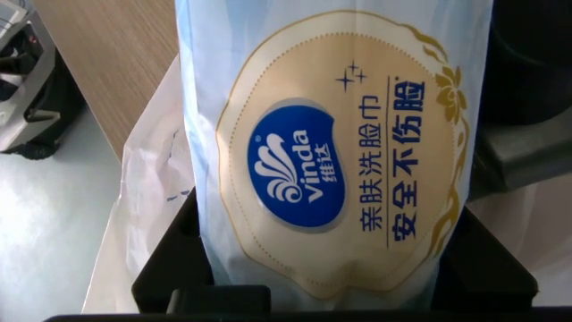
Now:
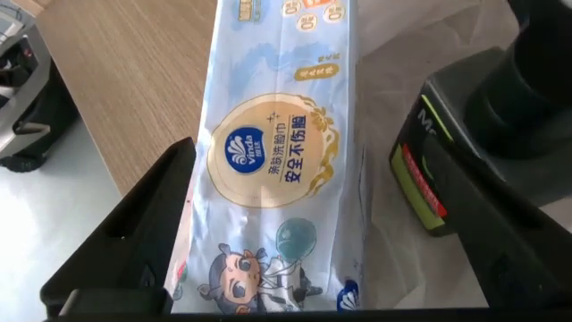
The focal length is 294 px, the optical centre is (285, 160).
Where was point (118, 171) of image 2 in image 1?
[121, 146]
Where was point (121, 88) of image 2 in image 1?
[121, 61]
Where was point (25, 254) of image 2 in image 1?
[45, 239]
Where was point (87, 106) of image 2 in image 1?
[86, 82]
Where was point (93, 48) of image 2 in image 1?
[90, 21]
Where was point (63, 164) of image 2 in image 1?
[75, 150]
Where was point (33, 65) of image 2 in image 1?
[39, 52]
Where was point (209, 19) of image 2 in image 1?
out of view
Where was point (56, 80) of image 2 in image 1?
[63, 67]
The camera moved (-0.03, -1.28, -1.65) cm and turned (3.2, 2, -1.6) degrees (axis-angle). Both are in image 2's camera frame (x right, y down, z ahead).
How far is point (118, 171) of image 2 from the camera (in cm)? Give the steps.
Match in image 1: (121, 146)
Lens distortion: small
Without the rotation = (121, 146) rotated by (-3.2, -2, 1.6) degrees = (108, 158)
Shift in y = 158 - 171 = -13 px
Pixels from centre = 158 - 160 = -2 px
Depth = (focal length * move down - pixels from centre * move ahead) / shift = (294 * (-1.28) - (-2) * (-1.65)) / (-13) = (-376.32 - 3.3) / (-13) = -379.62 / (-13) = 29.2 cm
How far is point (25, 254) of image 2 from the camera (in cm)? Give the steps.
Match in image 1: (45, 239)
Lens distortion: small
Without the rotation = (45, 239) rotated by (-3.2, -2, 1.6) degrees = (21, 252)
Shift in x = 21 - 25 = -4 px, too small to triangulate
Depth ≈ 120.2 cm
